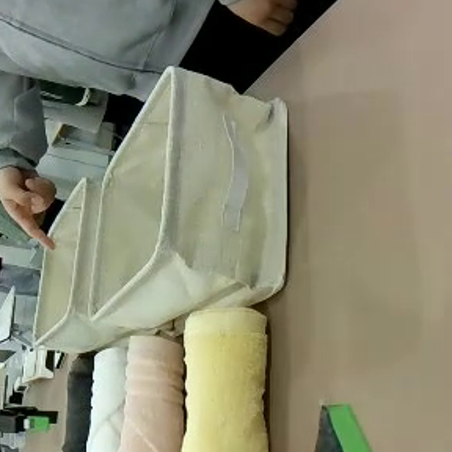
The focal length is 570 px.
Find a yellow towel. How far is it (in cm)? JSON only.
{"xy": [225, 444], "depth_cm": 48.0}
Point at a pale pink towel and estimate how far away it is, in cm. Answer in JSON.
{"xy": [153, 416], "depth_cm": 64.5}
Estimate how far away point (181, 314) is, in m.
0.62
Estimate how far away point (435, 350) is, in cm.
34.7
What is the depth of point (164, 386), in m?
0.66
